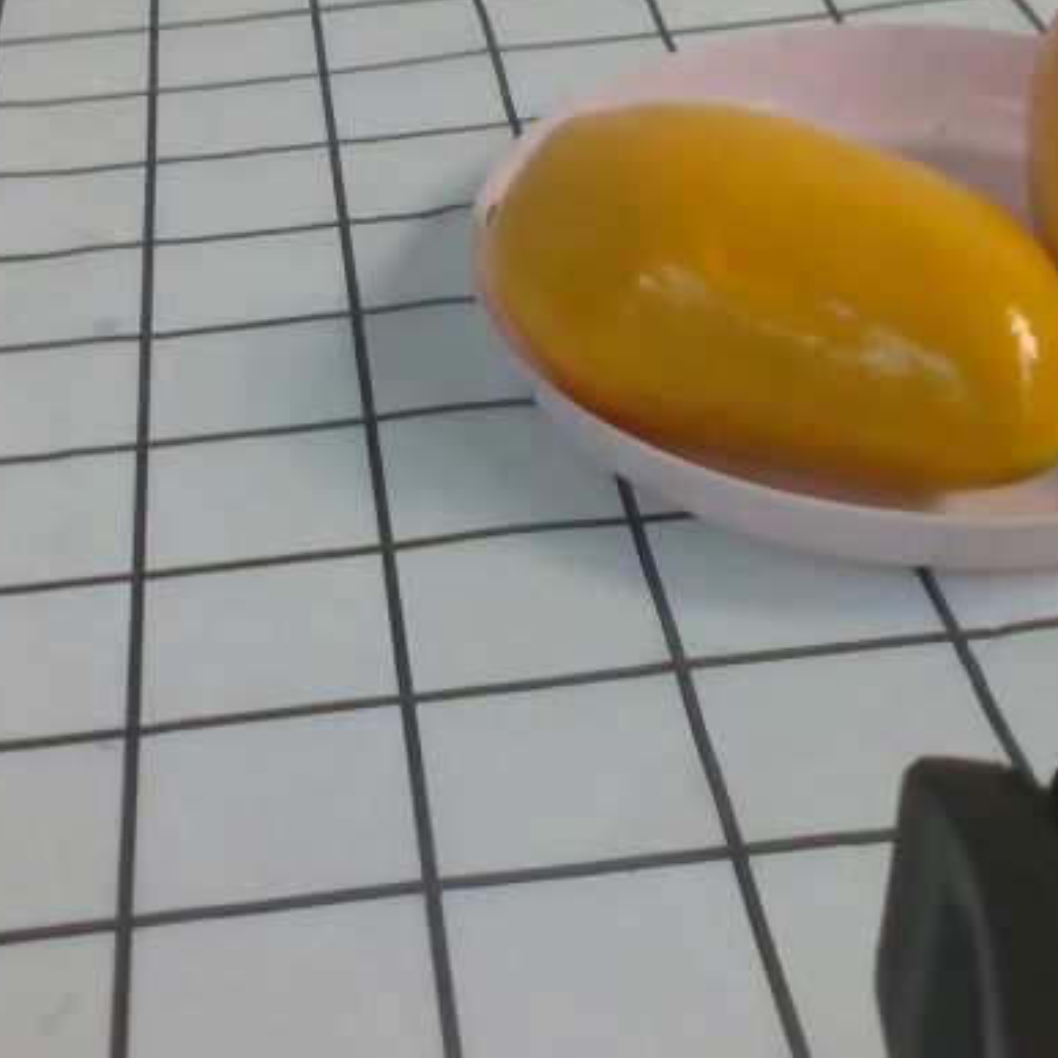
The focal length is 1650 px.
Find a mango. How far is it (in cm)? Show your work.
Pixel: (736, 280)
Opposite edges: (761, 456), (825, 134)
Size in the image = sqrt((825 - 761)^2 + (456 - 134)^2) = 328 px
True size: about 6.3 cm
Depth = focal length * true size / size in the image = 1650 * 6.3 / 328 = 31.7 cm
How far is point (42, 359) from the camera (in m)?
0.37
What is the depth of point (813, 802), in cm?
26.3
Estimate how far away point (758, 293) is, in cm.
28.9
